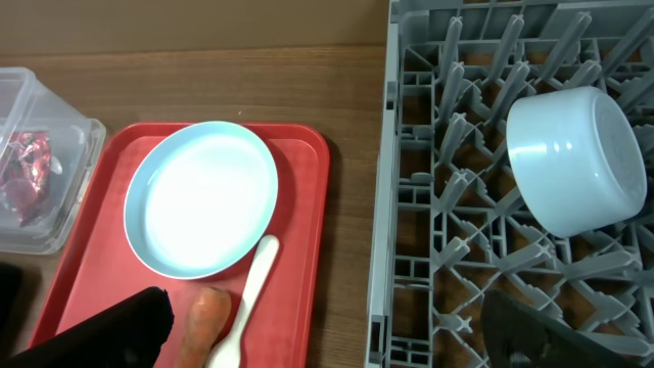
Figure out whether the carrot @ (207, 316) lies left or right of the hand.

left

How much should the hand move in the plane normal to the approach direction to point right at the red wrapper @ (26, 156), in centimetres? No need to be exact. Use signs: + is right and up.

[-33, -5]

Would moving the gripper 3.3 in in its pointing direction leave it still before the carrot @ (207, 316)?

yes

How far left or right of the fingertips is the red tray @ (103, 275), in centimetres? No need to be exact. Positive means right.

-25

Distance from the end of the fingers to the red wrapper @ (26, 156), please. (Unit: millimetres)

433

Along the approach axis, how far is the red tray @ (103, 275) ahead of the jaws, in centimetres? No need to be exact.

22

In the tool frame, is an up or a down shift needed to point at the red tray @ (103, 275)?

down

